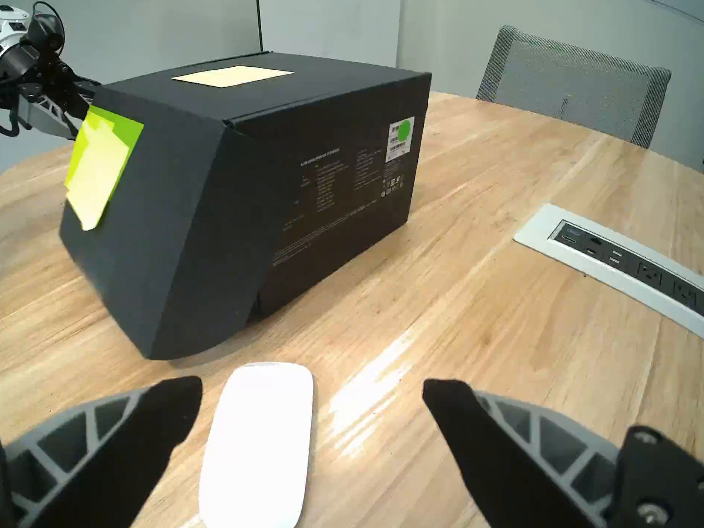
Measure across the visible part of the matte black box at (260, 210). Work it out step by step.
True span ~ 25.8 cm
Endpoints: (114, 191), (394, 229)
Apparent span = sqrt((394 - 114)**2 + (229 - 191)**2) = 283 px
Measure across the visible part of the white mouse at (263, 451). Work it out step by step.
True span ~ 5.8 cm
Endpoints: (206, 444), (308, 458)
Apparent span = sqrt((308 - 206)**2 + (458 - 444)**2) = 103 px
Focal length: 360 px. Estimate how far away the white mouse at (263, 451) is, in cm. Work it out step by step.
Distance = focal length * true span / apparent span = 360 * 5.8 / 103 = 20.3 cm
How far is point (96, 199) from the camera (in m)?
0.28
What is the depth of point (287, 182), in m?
0.23
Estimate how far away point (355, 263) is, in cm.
34.4
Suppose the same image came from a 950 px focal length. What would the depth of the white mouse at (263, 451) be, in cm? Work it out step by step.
Distance = focal length * true span / apparent span = 950 * 5.8 / 103 = 53.5 cm
